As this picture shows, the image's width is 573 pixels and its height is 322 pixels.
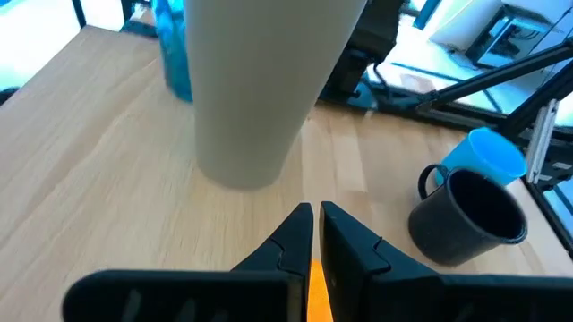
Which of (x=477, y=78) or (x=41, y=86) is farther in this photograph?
(x=477, y=78)

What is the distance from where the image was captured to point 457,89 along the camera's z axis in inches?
20.11

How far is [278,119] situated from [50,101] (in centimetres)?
16.5

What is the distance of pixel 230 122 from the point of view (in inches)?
5.41

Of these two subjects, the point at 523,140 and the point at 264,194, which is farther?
the point at 523,140

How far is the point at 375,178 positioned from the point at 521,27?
330.4cm

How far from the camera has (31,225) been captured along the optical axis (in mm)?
140

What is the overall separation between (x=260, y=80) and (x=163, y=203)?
9.6 cm

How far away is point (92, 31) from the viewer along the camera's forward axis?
247mm

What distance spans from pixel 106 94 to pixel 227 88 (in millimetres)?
138

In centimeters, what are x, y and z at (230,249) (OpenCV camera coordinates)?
(-3.2, 4.7, 15.9)

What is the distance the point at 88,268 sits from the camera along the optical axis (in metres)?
0.135

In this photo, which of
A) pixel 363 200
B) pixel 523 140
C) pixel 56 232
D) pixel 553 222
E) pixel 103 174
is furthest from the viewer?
pixel 523 140

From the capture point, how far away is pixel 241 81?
119 mm

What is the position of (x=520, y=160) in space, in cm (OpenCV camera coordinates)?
(32.5, -0.5, 40.2)

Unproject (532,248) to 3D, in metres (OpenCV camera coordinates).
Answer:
(0.357, 0.124, 0.421)

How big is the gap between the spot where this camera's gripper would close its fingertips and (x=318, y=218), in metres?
0.265

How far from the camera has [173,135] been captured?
201 mm

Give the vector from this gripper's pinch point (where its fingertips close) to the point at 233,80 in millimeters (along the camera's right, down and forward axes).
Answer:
(-33, -53, 10)

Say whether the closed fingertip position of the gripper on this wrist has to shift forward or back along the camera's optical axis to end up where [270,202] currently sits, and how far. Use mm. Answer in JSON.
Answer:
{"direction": "forward", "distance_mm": 77}

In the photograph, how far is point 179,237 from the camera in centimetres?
15.6

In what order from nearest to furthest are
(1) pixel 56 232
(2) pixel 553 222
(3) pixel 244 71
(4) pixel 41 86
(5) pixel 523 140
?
(3) pixel 244 71
(1) pixel 56 232
(4) pixel 41 86
(2) pixel 553 222
(5) pixel 523 140

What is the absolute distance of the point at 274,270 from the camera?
0.058 m

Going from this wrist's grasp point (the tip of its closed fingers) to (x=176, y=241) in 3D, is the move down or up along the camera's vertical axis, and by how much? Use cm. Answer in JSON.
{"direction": "down", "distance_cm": 2.3}

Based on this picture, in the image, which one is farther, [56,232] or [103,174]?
[103,174]

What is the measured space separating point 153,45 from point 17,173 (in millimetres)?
154

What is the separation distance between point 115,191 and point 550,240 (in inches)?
22.87
